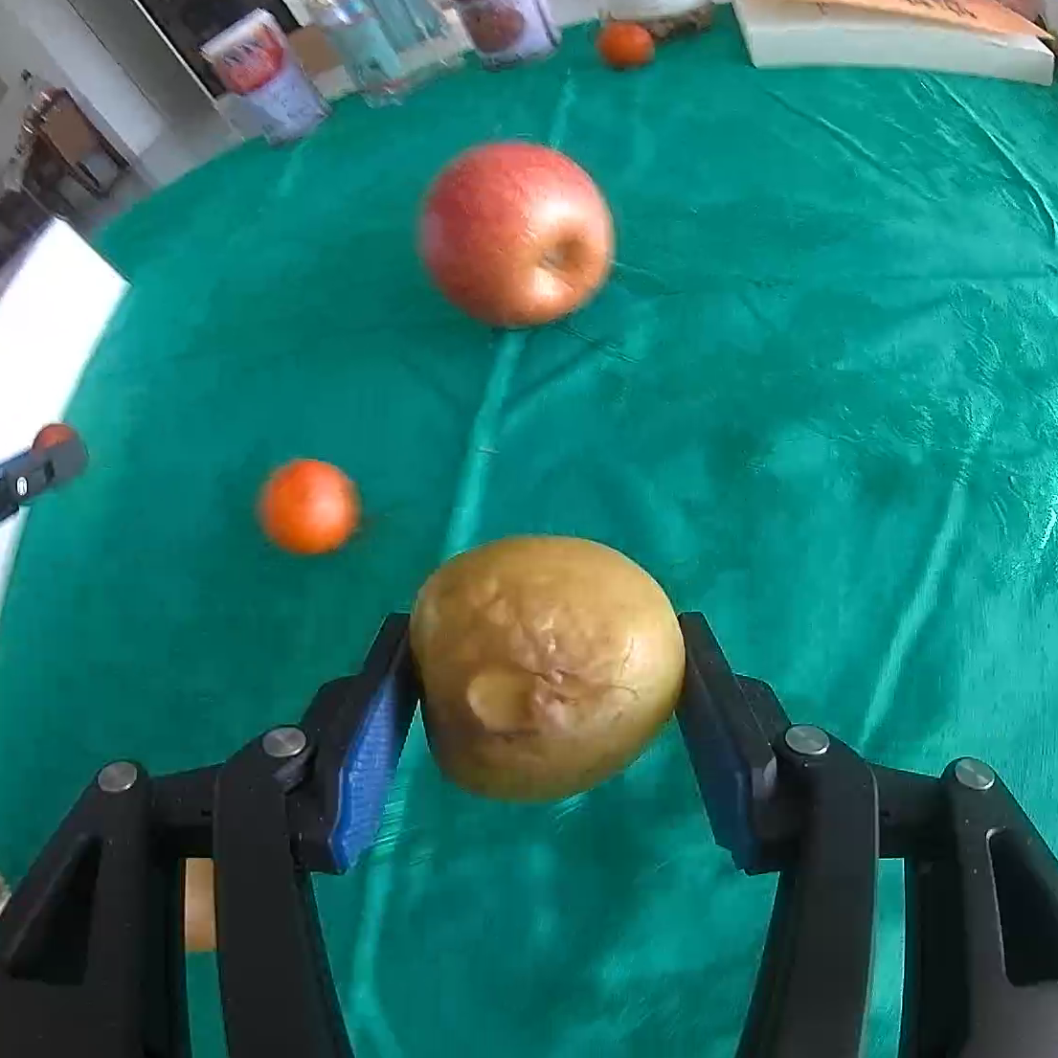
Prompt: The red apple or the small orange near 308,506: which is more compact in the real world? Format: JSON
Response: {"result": "small orange"}

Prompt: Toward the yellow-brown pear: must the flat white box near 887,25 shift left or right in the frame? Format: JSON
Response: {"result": "left"}

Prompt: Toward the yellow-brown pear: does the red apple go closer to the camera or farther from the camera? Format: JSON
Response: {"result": "closer"}

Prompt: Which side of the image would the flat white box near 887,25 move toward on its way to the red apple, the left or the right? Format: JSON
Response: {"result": "left"}

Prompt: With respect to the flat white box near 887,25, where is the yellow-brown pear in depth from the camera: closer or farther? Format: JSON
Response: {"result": "closer"}

